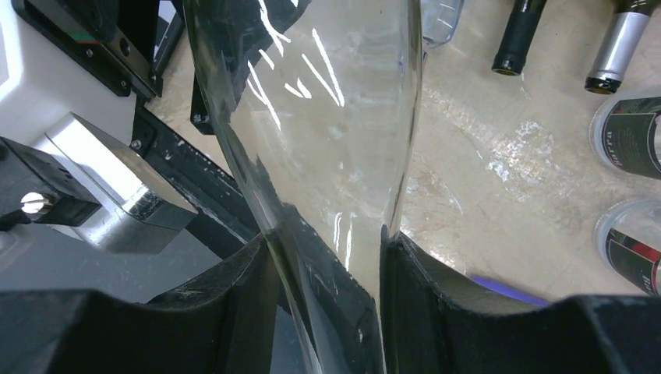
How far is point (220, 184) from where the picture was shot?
0.491 m

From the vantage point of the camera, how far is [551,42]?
0.373m

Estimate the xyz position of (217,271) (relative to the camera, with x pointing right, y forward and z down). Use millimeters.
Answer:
(-33, 93, 22)

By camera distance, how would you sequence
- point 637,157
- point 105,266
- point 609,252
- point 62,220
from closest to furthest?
point 62,220, point 637,157, point 609,252, point 105,266

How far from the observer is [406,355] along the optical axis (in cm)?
9.9

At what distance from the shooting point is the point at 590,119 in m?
0.380

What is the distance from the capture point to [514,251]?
0.425m

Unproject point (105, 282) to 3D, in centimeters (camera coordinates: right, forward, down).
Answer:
(-39.0, 56.5, 15.3)

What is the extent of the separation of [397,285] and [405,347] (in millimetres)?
20

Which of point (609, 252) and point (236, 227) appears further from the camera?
point (236, 227)

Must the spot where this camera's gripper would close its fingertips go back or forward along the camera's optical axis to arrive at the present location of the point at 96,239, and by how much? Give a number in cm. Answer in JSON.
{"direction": "back", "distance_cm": 5.0}

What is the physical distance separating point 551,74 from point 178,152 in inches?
19.48

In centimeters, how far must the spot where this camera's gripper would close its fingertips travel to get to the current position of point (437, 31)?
28.6

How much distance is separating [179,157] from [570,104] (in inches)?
20.20

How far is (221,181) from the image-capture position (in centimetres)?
49.0

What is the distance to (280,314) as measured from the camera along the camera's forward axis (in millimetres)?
504

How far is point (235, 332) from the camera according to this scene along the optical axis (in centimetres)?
7.2

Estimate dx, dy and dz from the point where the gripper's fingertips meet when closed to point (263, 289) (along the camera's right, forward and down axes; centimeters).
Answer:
(-1.9, -5.0, 0.2)

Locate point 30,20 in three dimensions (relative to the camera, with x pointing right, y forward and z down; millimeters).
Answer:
(-87, 95, -48)

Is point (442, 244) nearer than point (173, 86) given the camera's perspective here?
Yes

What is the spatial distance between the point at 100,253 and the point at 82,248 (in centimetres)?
3.5

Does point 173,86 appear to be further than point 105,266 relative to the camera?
No

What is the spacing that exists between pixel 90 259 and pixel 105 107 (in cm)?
56.1

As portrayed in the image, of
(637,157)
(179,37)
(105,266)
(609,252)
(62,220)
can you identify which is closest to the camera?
(62,220)

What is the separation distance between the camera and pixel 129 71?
134mm

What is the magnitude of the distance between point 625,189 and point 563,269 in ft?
0.382

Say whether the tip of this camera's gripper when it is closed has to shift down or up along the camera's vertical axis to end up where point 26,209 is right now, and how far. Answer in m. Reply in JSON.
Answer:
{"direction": "up", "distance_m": 0.021}
